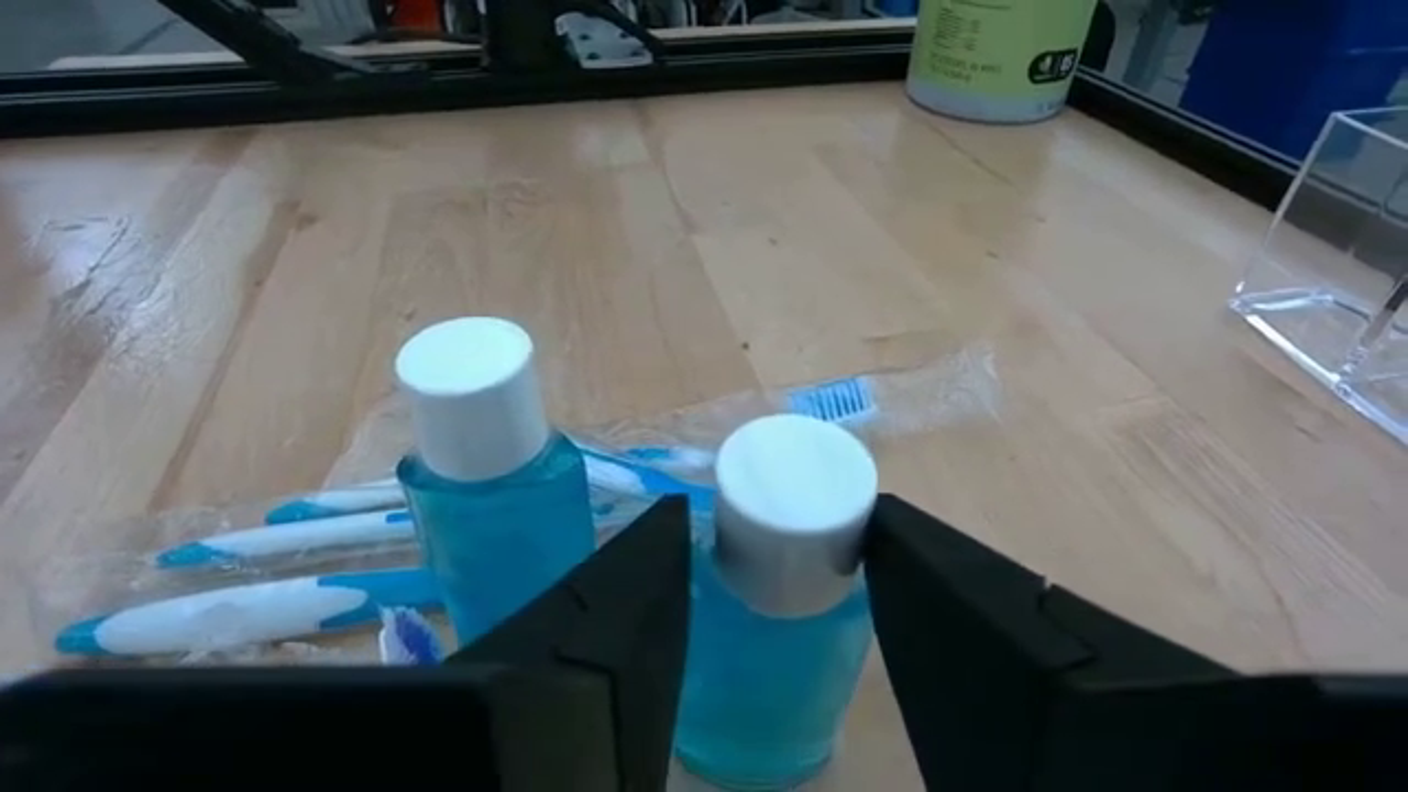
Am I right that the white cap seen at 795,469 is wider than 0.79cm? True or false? True
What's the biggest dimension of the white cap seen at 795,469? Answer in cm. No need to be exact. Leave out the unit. 3
